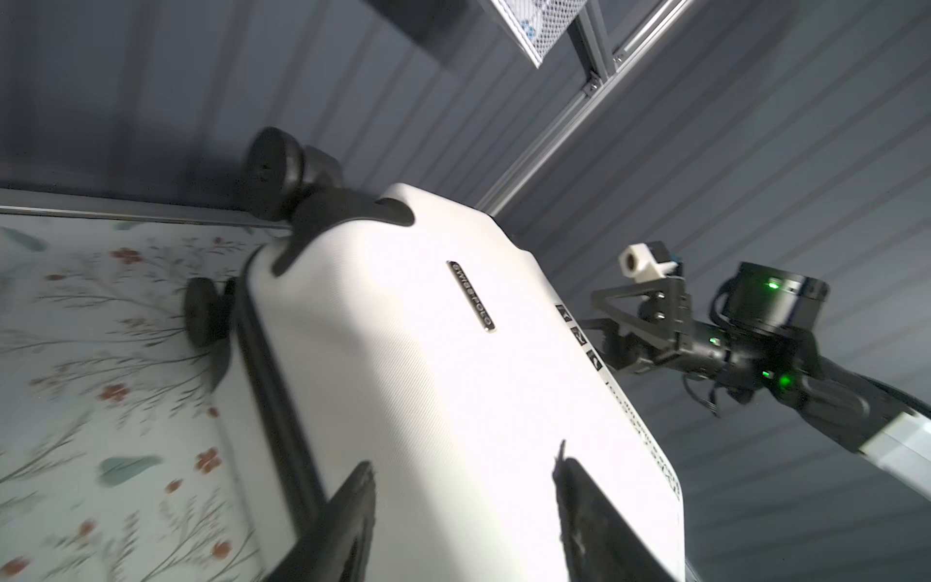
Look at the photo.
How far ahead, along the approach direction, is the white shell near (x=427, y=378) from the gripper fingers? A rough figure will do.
approximately 72 mm

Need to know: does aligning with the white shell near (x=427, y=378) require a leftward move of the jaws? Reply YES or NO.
YES

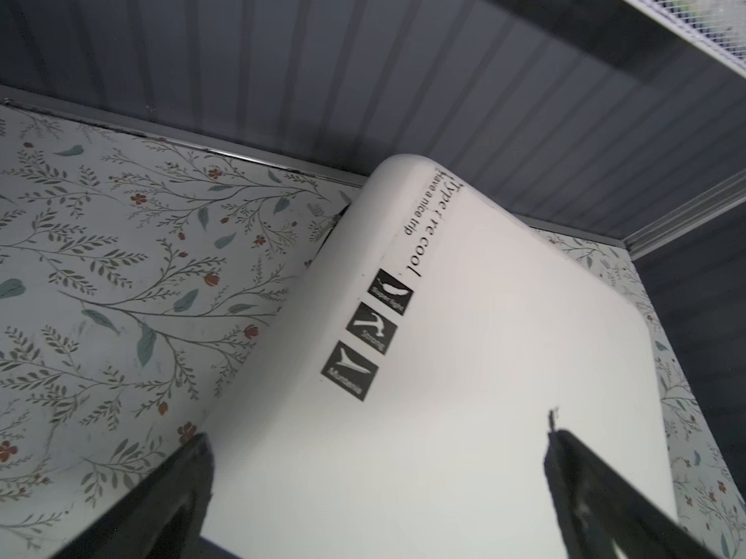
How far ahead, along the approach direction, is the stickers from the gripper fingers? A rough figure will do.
approximately 101 mm

